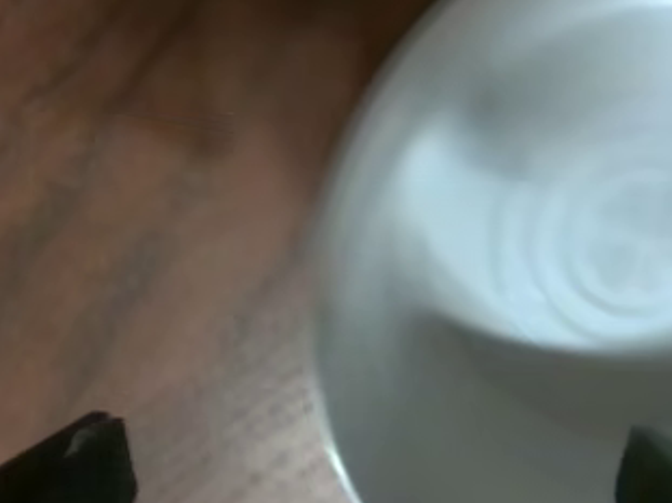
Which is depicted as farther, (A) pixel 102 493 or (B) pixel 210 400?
(B) pixel 210 400

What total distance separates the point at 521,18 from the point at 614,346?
0.07 metres

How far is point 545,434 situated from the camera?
0.459ft

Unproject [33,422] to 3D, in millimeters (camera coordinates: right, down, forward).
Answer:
(-66, 37, 157)

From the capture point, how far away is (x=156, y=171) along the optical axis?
0.14 metres

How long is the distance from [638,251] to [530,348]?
0.093 feet

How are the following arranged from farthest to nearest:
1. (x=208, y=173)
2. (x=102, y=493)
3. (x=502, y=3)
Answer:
(x=208, y=173)
(x=502, y=3)
(x=102, y=493)

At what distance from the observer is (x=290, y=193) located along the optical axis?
0.449ft

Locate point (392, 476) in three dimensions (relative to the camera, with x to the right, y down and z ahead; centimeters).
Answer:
(0.9, 3.6, 11.3)

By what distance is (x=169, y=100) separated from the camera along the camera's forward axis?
13.3 cm

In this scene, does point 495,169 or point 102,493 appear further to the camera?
point 495,169

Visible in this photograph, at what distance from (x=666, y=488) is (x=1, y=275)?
0.13m

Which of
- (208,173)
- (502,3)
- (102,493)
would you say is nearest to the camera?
(102,493)

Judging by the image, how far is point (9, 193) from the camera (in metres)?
0.14

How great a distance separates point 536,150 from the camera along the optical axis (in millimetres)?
127

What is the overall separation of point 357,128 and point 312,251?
2.6cm

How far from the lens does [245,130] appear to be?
0.13 metres

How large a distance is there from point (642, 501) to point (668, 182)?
6.7 centimetres

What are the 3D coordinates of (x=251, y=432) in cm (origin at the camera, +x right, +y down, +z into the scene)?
(-1.8, 3.9, 15.4)

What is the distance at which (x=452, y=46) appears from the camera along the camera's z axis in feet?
0.40

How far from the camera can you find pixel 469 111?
0.12 m

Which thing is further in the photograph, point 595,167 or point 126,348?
point 126,348
